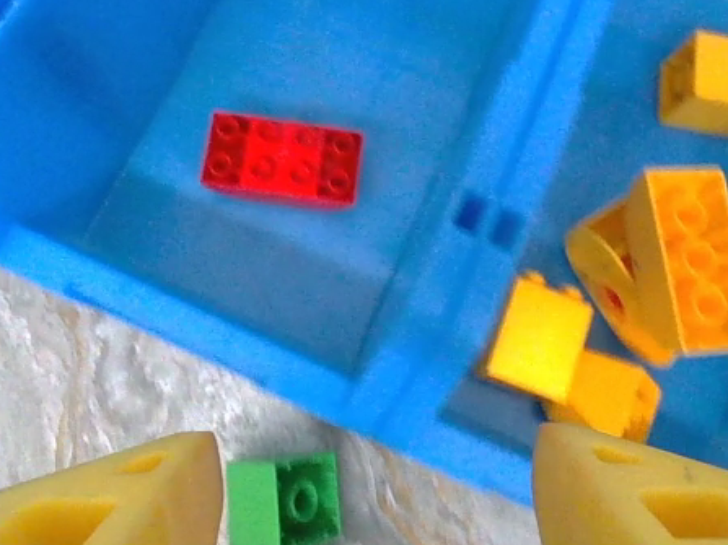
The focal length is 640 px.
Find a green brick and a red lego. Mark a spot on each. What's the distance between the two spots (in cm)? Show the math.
Green brick: pixel (284, 503), depth ≈ 23.0 cm
Red lego: pixel (259, 156), depth ≈ 26.2 cm
Difference across the image ≈ 13.0 cm
Depth difference = 26.2 - 23.0 = 3.2 cm
Straight-line distance = √(difference across the image² + depth difference²) = √(13.0² + 3.2²) = 13.4 cm
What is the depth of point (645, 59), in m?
0.307
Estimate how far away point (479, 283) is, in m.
0.164
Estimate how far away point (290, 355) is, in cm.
21.1
